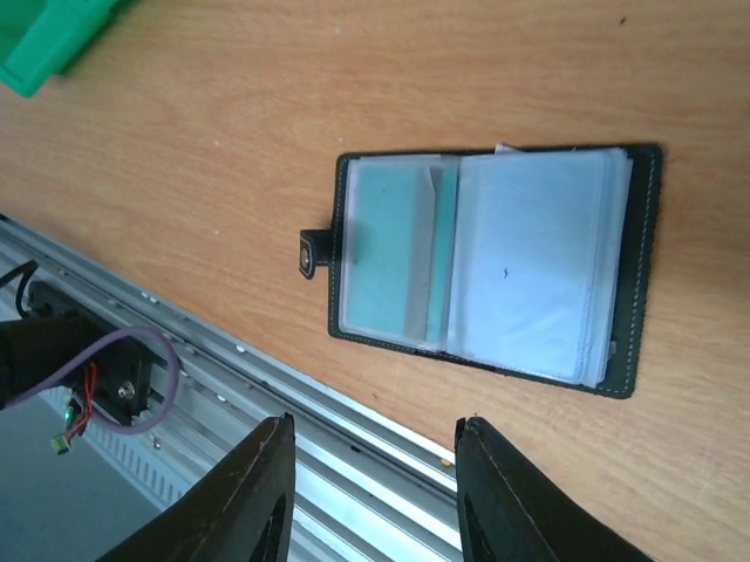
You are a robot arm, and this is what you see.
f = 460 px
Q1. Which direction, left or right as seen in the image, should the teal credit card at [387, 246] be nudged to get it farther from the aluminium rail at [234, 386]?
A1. right

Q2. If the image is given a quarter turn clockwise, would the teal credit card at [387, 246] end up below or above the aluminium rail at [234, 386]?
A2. below

